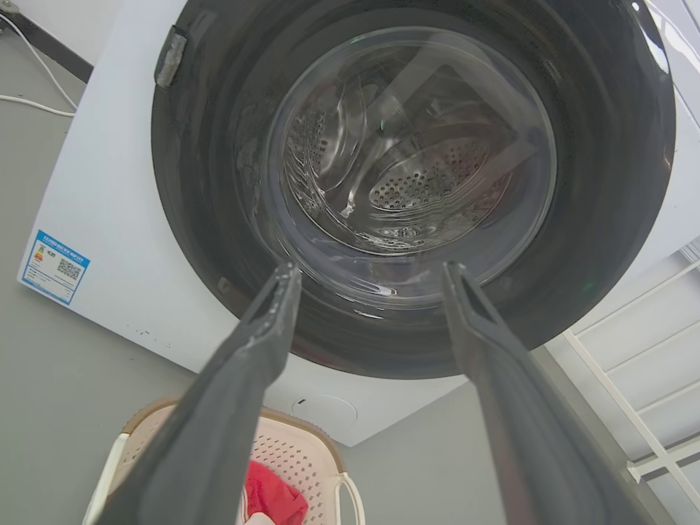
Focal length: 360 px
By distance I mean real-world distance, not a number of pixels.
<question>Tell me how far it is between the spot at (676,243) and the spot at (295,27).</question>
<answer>49 cm</answer>
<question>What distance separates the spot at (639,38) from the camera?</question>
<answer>25 cm</answer>
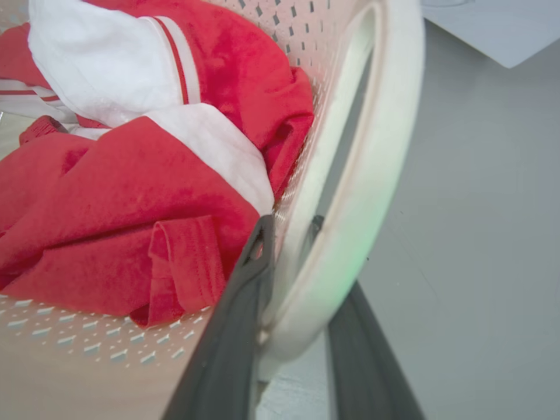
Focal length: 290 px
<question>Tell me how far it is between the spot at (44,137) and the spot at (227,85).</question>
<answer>14 cm</answer>
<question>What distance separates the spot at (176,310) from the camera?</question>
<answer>19 cm</answer>
